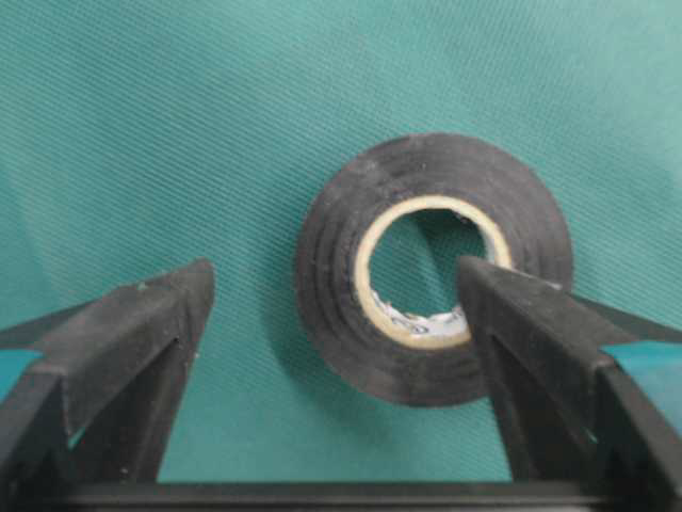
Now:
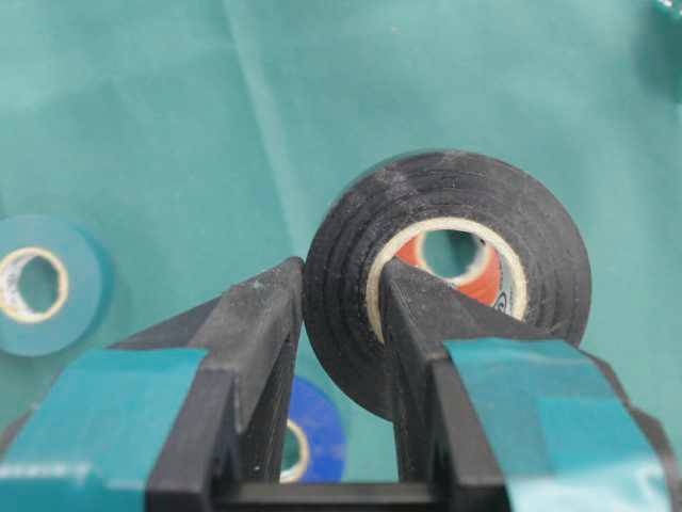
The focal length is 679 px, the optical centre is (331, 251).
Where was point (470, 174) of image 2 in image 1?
moved
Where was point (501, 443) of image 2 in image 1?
on the gripper
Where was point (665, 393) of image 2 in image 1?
out of view
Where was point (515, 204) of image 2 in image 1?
moved
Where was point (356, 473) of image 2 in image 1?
out of view
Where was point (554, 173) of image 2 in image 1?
out of view
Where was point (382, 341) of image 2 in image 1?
moved
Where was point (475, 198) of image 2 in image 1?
moved
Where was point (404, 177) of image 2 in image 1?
moved
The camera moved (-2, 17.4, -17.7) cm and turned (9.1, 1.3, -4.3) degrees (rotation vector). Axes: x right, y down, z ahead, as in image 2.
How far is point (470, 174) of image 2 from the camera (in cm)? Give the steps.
Same point in image 1: it moved, so can't triangulate
Depth by eye ≈ 14.1 cm
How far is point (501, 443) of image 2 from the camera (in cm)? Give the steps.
Same point in image 1: it moves with the camera, so can't triangulate
Depth by eye ≈ 7.4 cm
